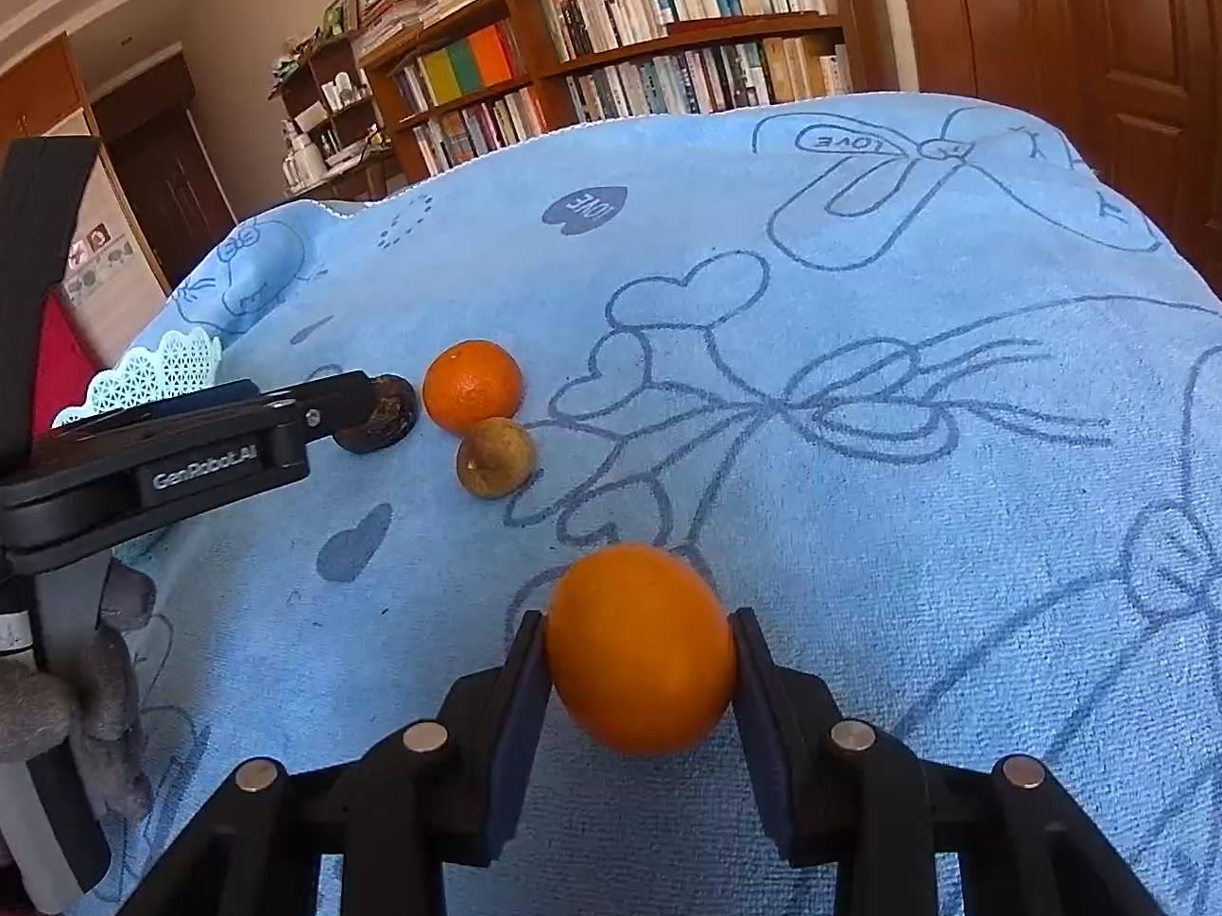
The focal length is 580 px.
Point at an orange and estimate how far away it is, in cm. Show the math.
Pixel: (635, 631)
Endpoints: (551, 671), (728, 627)
Size in the image = √((728 − 551)² + (671 − 627)²) = 182 px
True size ≈ 3.4 cm
Depth = focal length × true size / size in the image = 580 × 3.4 / 182 = 10.8 cm
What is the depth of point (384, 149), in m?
1.72
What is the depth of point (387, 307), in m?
0.34
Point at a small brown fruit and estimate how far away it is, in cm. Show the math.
Pixel: (493, 461)
Endpoints: (465, 488), (524, 429)
Size in the image = √((524 − 465)² + (488 − 429)²) = 83 px
True size ≈ 2.8 cm
Depth = focal length × true size / size in the image = 580 × 2.8 / 83 = 19.6 cm
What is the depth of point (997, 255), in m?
0.22
